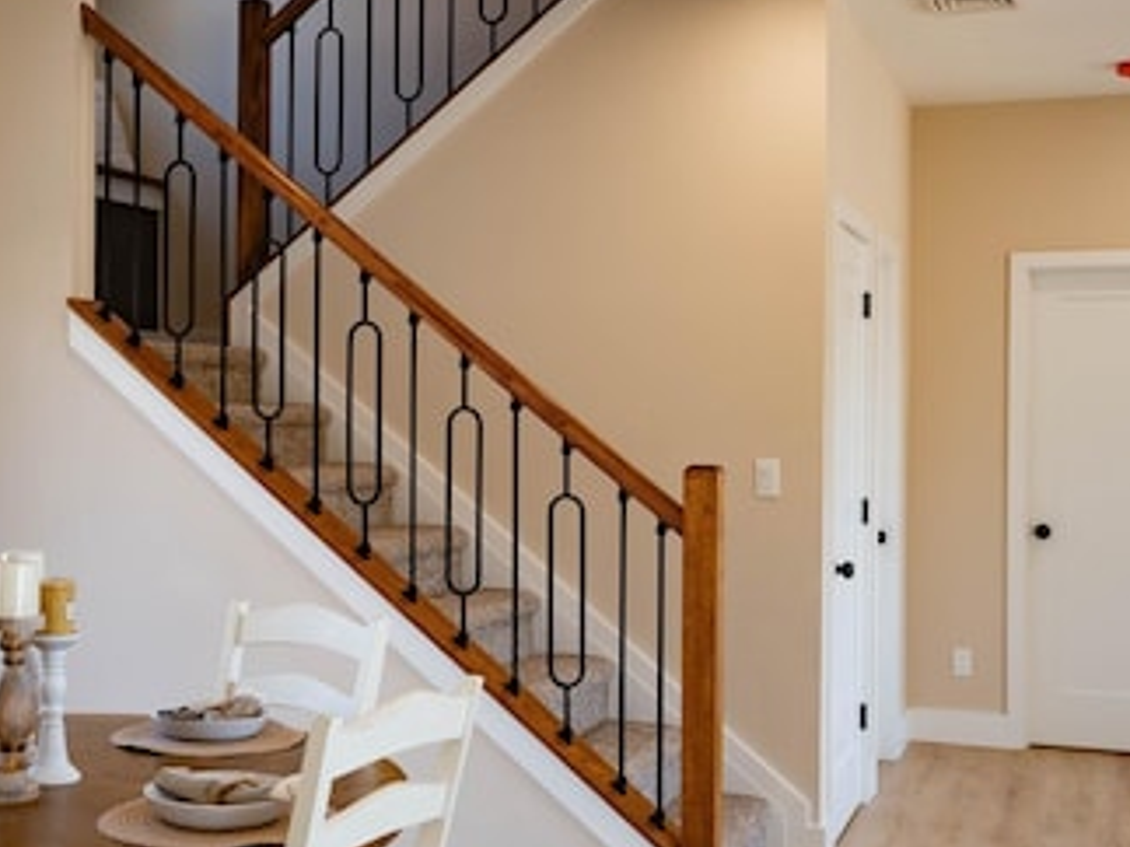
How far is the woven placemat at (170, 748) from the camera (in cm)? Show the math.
Opposite edges: (109, 739), (304, 742)
Real size ≈ 33.9 cm
Size in the image = √((304 - 109)² + (742 - 739)²) = 195 px
Focal length ≈ 1580 px
Depth = focal length × real size / size in the image = 1580 × 33.9 / 195 = 274.7 cm
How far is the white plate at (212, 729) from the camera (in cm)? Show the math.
Opposite edges: (152, 722), (271, 722)
Real size ≈ 20.7 cm
Size in the image = 271 - 152 = 119 px
Depth = focal length × real size / size in the image = 1580 × 20.7 / 119 = 274.8 cm
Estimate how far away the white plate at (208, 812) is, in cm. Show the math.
Opposite edges: (144, 800), (289, 812)
Real size ≈ 20.1 cm
Size in the image = √((289 - 144)² + (812 - 800)²) = 145 px
Depth = focal length × real size / size in the image = 1580 × 20.1 / 145 = 219.0 cm
